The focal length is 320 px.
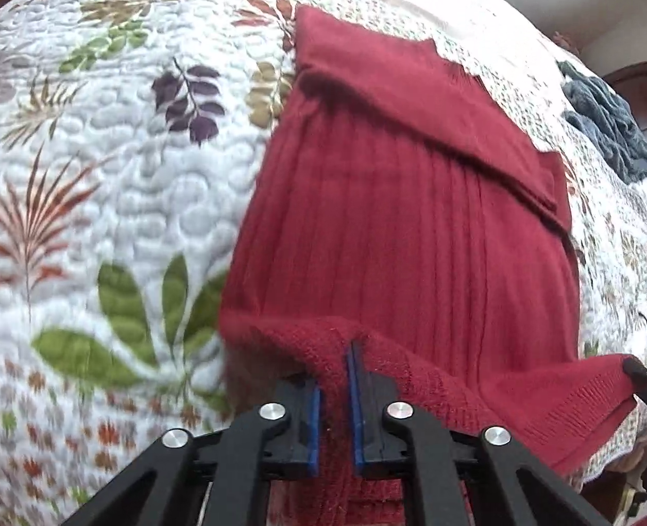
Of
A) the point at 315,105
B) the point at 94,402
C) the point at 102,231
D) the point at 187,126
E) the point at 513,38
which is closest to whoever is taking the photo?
the point at 94,402

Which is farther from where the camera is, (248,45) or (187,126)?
(248,45)

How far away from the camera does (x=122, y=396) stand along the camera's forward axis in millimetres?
137

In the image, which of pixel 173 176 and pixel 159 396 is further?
pixel 173 176

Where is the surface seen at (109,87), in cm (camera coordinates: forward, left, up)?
(17.8, 17.0, 13.8)

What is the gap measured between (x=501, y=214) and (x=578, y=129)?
2.024 ft

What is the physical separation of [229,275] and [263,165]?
0.081m

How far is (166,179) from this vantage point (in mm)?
180

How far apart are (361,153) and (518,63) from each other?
747mm

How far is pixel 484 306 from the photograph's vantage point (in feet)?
0.886

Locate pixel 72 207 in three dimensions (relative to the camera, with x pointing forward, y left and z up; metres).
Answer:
(0.153, 0.161, 0.036)

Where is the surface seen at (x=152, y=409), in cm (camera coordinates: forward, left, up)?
(14.3, 9.5, -8.0)

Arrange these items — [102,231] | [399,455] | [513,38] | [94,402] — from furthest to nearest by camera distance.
[513,38]
[102,231]
[94,402]
[399,455]

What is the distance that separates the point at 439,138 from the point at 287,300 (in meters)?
0.233

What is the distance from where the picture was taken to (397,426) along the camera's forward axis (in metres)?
0.071

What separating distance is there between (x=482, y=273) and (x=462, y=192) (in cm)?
8.6

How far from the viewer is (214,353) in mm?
171

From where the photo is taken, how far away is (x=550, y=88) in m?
0.644

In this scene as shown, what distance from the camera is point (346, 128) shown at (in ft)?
0.825

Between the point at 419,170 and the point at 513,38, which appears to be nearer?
the point at 419,170

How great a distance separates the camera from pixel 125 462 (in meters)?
0.121

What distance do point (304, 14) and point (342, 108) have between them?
169mm

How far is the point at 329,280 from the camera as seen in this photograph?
20.5 cm
